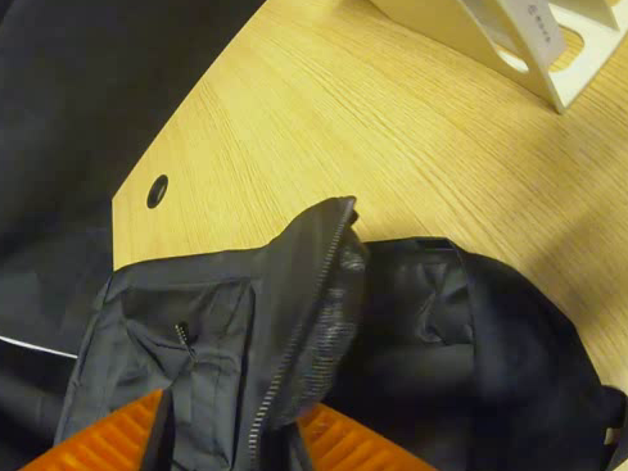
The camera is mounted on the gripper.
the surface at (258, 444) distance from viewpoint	0.11 m
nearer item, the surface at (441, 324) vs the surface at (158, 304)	The surface at (441, 324)
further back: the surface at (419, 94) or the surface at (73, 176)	The surface at (73, 176)
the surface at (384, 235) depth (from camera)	0.30 m
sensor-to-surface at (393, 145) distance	0.32 m
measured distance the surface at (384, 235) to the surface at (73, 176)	0.61 m
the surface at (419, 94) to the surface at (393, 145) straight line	0.06 m
